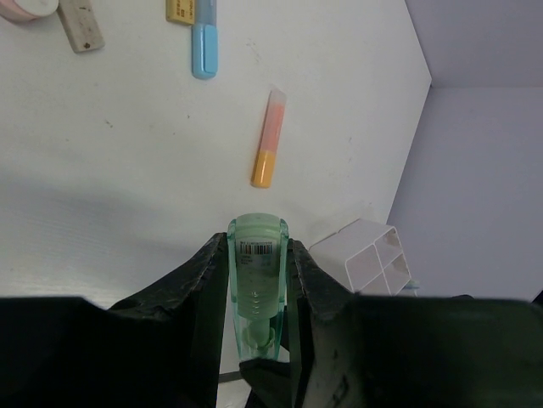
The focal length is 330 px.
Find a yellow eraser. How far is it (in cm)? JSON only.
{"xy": [174, 14], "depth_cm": 27.8}
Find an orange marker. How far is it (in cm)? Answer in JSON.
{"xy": [265, 163], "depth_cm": 39.8}
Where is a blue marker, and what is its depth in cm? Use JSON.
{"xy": [204, 30], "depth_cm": 29.9}
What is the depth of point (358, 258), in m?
0.583
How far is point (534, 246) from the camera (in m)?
0.661
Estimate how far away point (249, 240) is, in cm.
13.5
